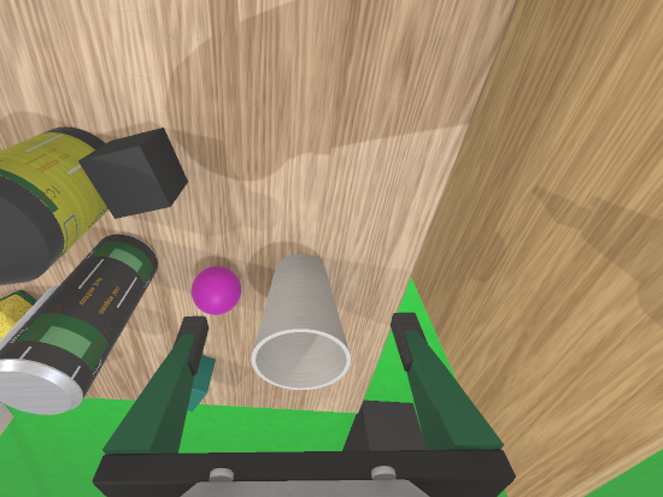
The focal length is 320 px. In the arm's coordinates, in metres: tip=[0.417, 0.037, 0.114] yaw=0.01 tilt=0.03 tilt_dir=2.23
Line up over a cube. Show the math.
Cube: at (136, 173)
Spot straight below the gripper: (299, 164)
Error right in the image ≈ -0.102 m
Error up in the image ≈ 0.010 m, ignoring height (the point only appears below the landing spot because of the viewpoint)
Image right, in the arm's axes = (cos(yaw), sin(yaw)) = (cos(0.01), sin(0.01)) = (1.000, 0.010)
Image up, in the arm's axes = (-sin(yaw), cos(yaw)) = (-0.010, 1.000)
Move = error right * image right + error up * image up = -0.102 * (1.000, 0.010) + 0.010 * (-0.010, 1.000) = (-0.102, 0.009) m
New position = tip + move = (0.417, 0.037) + (-0.102, 0.009) = (0.315, 0.046) m
Length of the move = sqrt((-0.102)^2 + 0.009^2) = 0.102 m
Already lined up (within 0.02 m)? 0.102 >= 0.02, so no
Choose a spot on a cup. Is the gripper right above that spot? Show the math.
Cup: at (300, 312)
Spot straight below the gripper: (299, 164)
Error right in the image ≈ 0.000 m
Error up in the image ≈ -0.075 m
Image right, in the arm's axes = (cos(yaw), sin(yaw)) = (cos(0.01), sin(0.01)) = (1.000, 0.010)
Image up, in the arm's axes = (-sin(yaw), cos(yaw)) = (-0.010, 1.000)
Move = error right * image right + error up * image up = 0.000 * (1.000, 0.010) + (-0.075) * (-0.010, 1.000) = (0.001, -0.075) m
New position = tip + move = (0.417, 0.037) + (0.001, -0.075) = (0.418, -0.038) m
Length of the move = sqrt(0.001^2 + (-0.075)^2) = 0.075 m
Lined up (within 0.02 m)? 0.075 >= 0.02, so no
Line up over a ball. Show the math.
Ball: at (216, 290)
Spot straight below the gripper: (299, 164)
Error right in the image ≈ -0.069 m
Error up in the image ≈ -0.093 m
Image right, in the arm's axes = (cos(yaw), sin(yaw)) = (cos(0.01), sin(0.01)) = (1.000, 0.010)
Image up, in the arm's axes = (-sin(yaw), cos(yaw)) = (-0.010, 1.000)
Move = error right * image right + error up * image up = -0.069 * (1.000, 0.010) + (-0.093) * (-0.010, 1.000) = (-0.068, -0.094) m
New position = tip + move = (0.417, 0.037) + (-0.068, -0.094) = (0.349, -0.057) m
Length of the move = sqrt((-0.068)^2 + (-0.094)^2) = 0.116 m
Already lined up (within 0.02 m)? 0.116 >= 0.02, so no
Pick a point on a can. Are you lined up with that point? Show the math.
Can: at (72, 330)
Spot straight below the gripper: (299, 164)
Error right in the image ≈ -0.138 m
Error up in the image ≈ -0.064 m
Image right, in the arm's axes = (cos(yaw), sin(yaw)) = (cos(0.01), sin(0.01)) = (1.000, 0.010)
Image up, in the arm's axes = (-sin(yaw), cos(yaw)) = (-0.010, 1.000)
Move = error right * image right + error up * image up = -0.138 * (1.000, 0.010) + (-0.064) * (-0.010, 1.000) = (-0.137, -0.065) m
New position = tip + move = (0.417, 0.037) + (-0.137, -0.065) = (0.280, -0.028) m
Length of the move = sqrt((-0.137)^2 + (-0.065)^2) = 0.152 m
Lined up (within 0.02 m)? 0.152 >= 0.02, so no
